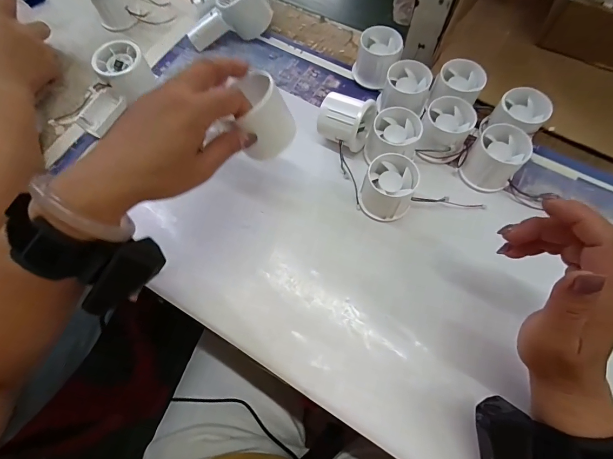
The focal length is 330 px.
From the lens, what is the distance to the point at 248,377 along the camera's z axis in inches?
21.02

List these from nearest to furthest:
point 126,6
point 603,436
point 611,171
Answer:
point 603,436 < point 611,171 < point 126,6

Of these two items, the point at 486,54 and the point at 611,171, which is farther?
the point at 486,54

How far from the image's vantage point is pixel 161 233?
1.088 feet

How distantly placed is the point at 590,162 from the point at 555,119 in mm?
75

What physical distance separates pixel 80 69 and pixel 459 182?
1.796 feet

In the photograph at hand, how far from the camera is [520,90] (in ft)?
1.206

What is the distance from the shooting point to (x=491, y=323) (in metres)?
0.299

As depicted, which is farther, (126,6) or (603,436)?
(126,6)

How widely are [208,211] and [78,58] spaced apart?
0.354 meters

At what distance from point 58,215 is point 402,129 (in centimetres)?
31.9

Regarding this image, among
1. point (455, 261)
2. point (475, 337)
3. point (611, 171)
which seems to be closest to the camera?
point (475, 337)

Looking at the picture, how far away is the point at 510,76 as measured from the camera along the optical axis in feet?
1.454

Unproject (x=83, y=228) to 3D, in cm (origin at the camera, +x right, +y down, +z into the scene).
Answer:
(-15.2, -0.1, 22.4)

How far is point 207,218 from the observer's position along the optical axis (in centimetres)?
35.2

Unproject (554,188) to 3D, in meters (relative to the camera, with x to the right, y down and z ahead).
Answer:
(0.278, -0.046, 0.371)

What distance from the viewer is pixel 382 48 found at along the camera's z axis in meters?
0.416

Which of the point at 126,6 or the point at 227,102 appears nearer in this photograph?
the point at 227,102

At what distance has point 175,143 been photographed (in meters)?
0.226

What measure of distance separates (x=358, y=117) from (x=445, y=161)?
11.9 cm

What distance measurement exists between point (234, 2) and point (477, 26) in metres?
0.339

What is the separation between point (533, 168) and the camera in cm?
37.6

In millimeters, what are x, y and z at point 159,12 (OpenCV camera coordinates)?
(-225, -332, 504)
